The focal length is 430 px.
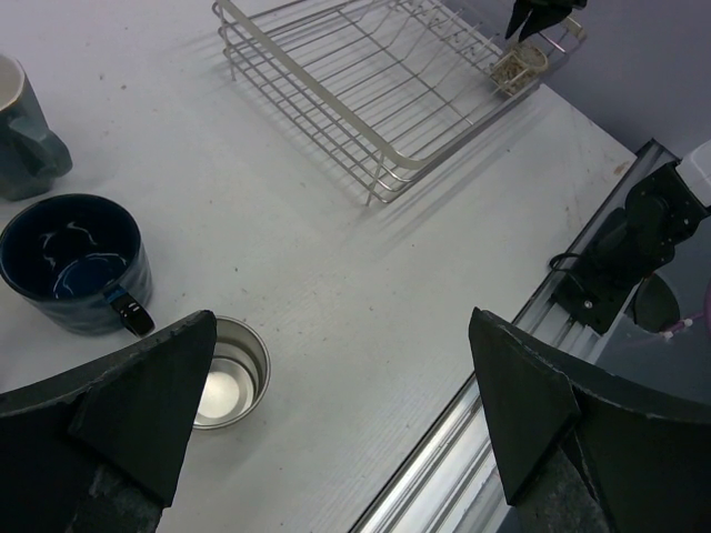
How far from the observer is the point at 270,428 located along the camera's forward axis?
0.36 meters

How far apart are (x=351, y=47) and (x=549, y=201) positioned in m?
0.35

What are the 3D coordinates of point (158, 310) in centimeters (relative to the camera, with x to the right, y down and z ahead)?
(-18.1, 3.6, 38.2)

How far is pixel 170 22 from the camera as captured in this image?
0.55m

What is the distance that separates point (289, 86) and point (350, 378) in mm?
375

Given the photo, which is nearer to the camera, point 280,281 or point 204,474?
point 204,474

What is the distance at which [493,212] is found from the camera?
0.54 m

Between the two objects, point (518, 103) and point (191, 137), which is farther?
point (518, 103)

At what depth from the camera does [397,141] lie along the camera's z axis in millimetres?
550

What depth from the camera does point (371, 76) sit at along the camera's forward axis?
1.947ft

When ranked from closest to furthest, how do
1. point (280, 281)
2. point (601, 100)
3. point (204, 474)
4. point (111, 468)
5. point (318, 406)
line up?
1. point (111, 468)
2. point (204, 474)
3. point (318, 406)
4. point (280, 281)
5. point (601, 100)

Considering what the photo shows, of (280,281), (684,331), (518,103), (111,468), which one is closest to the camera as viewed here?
(111,468)

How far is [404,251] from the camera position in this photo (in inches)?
18.84

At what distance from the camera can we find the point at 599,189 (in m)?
0.61

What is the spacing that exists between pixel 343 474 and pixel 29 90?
0.39m

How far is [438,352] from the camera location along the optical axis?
0.43 meters

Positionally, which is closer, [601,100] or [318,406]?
[318,406]

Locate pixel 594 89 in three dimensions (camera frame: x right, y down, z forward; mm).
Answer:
(379, -295, 700)

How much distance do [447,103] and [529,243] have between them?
0.756ft

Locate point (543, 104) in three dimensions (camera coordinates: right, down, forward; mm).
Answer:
(282, -257, 669)

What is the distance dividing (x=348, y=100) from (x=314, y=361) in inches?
13.63

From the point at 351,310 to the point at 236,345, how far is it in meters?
0.12

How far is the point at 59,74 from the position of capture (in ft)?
1.54
